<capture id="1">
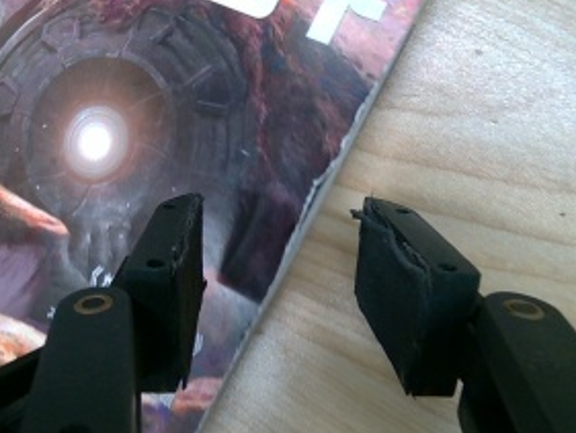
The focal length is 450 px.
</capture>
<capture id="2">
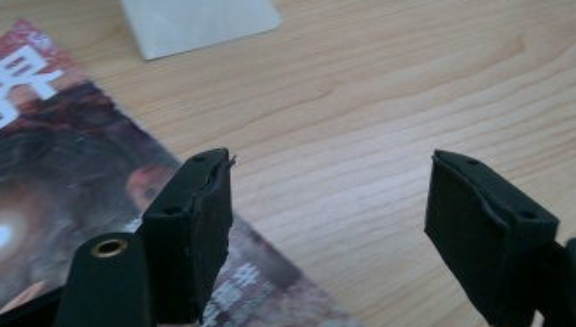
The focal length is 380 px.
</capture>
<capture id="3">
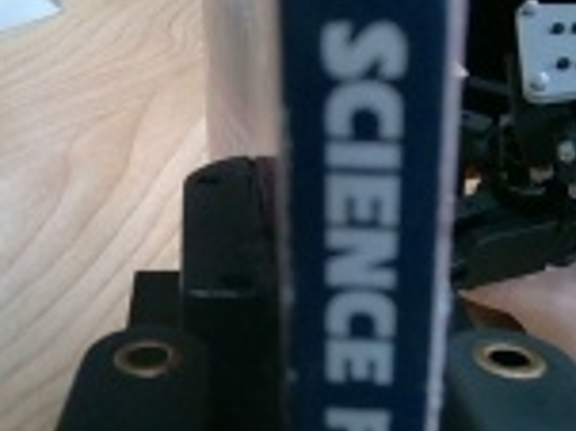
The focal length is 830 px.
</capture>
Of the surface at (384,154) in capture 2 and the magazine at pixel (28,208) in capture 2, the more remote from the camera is the surface at (384,154) in capture 2.
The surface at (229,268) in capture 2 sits 5.1 inches from the camera.
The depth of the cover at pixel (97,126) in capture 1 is 5.1 inches.
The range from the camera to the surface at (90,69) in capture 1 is 5.1 inches.
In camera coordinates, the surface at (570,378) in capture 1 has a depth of 2.3 inches.
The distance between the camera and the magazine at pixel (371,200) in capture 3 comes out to 1.9 inches.
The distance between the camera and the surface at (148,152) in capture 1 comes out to 5.0 inches.
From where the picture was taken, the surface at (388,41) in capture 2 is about 8.8 inches away.
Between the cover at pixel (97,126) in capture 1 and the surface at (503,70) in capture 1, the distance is 4.3 inches.
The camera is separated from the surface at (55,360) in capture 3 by 10.6 inches.
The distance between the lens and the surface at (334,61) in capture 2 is 8.3 inches.
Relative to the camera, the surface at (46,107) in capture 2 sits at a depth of 6.7 inches.
